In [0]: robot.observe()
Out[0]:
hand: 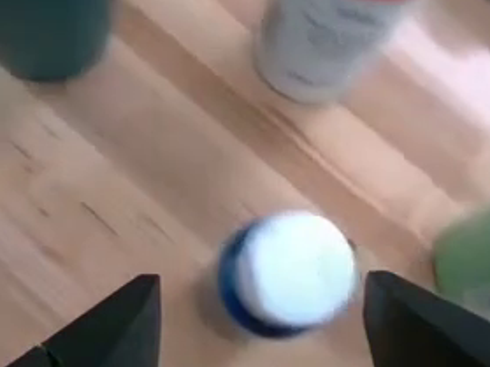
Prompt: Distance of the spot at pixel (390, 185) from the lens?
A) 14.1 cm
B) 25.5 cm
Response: B) 25.5 cm

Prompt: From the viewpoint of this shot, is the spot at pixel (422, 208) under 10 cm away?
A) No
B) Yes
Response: A) No

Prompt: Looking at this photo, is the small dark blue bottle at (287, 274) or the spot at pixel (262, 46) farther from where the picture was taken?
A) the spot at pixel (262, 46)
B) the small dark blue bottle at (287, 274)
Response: A) the spot at pixel (262, 46)

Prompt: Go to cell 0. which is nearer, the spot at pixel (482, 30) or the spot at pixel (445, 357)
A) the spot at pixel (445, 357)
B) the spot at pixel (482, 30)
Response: A) the spot at pixel (445, 357)

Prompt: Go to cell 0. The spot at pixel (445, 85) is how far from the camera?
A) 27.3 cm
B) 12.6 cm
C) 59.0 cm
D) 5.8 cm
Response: A) 27.3 cm

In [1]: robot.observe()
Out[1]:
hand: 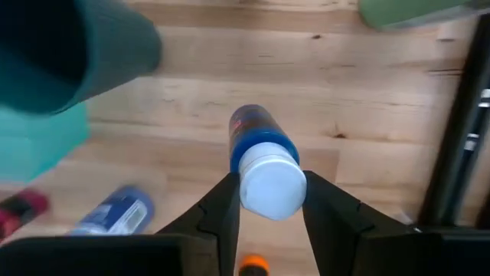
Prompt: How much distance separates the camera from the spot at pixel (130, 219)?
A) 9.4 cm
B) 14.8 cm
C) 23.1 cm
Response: C) 23.1 cm

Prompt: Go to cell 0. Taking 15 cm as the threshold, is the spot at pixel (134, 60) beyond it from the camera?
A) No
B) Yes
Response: B) Yes

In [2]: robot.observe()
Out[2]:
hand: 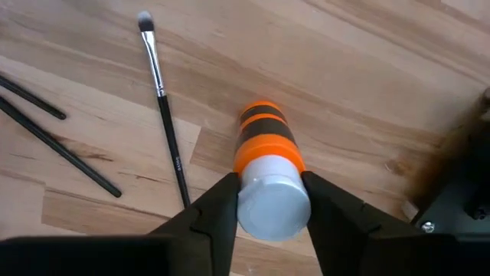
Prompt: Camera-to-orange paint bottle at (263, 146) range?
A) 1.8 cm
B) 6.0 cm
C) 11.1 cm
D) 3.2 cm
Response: C) 11.1 cm

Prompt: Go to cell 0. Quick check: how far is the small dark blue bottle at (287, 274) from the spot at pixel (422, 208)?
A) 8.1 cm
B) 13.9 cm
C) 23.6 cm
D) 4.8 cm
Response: B) 13.9 cm

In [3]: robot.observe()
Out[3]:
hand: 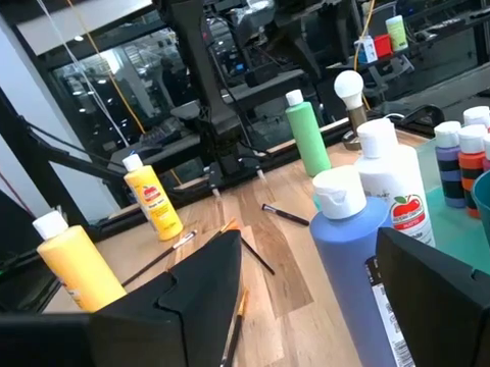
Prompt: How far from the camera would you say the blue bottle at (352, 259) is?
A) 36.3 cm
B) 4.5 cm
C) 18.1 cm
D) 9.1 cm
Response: C) 18.1 cm

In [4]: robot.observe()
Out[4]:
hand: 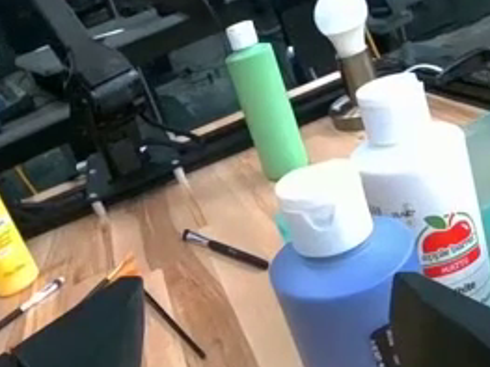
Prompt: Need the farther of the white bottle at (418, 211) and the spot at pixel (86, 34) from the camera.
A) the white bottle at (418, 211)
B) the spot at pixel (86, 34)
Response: B) the spot at pixel (86, 34)

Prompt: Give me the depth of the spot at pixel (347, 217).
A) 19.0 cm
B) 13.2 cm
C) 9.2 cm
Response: A) 19.0 cm

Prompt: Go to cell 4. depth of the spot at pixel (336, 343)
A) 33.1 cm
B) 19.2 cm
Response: B) 19.2 cm

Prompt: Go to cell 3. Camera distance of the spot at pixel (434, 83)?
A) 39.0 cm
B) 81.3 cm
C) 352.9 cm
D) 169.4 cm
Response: C) 352.9 cm

